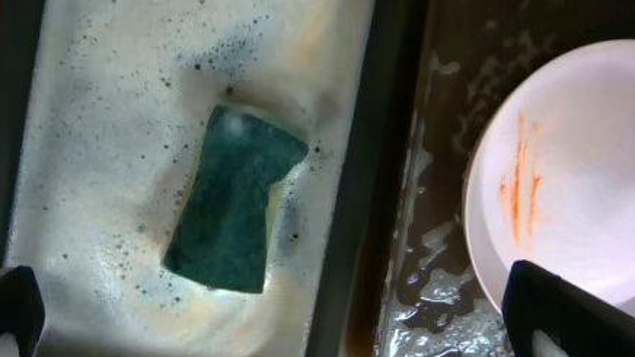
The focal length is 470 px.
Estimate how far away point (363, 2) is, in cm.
26.4
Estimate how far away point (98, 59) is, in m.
0.252
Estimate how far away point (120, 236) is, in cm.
26.0
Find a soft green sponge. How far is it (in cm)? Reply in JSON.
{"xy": [251, 152], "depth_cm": 23.3}
